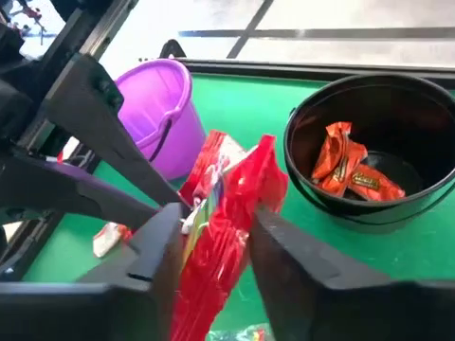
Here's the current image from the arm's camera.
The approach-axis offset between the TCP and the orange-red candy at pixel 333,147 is 24 centimeters.
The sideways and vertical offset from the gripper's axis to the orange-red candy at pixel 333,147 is 15 centimeters right and 4 centimeters down.
